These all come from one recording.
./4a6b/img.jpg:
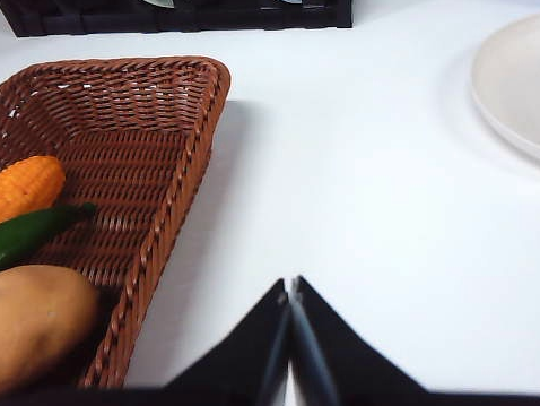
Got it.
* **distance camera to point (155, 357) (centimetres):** 31
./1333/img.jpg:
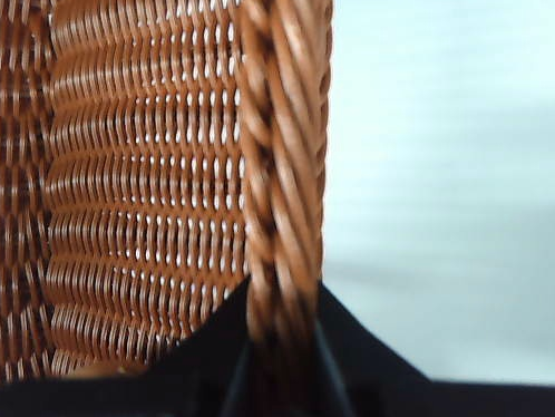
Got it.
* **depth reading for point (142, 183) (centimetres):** 21
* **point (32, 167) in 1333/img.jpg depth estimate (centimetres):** 25
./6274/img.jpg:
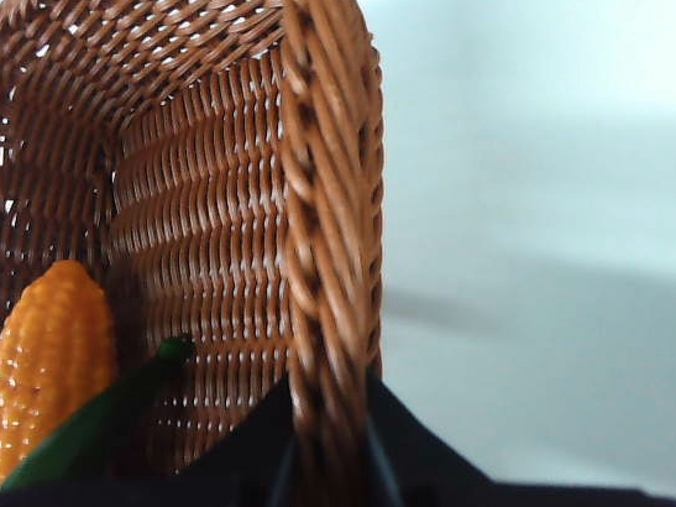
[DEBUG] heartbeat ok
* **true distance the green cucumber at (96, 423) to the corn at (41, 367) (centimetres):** 4
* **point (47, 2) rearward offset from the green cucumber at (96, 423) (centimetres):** 4
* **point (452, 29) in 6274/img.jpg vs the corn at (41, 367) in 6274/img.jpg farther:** point (452, 29) in 6274/img.jpg
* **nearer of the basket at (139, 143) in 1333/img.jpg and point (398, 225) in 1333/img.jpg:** basket at (139, 143) in 1333/img.jpg
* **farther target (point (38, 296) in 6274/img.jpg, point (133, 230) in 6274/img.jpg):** point (133, 230) in 6274/img.jpg
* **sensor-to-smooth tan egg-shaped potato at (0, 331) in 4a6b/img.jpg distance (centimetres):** 25
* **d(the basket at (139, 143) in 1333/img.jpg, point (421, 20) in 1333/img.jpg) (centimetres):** 19
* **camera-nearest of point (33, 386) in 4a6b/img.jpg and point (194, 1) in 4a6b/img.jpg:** point (33, 386) in 4a6b/img.jpg
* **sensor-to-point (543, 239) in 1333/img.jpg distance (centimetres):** 24
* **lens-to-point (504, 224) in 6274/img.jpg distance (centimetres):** 23
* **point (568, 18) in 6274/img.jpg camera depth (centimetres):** 24
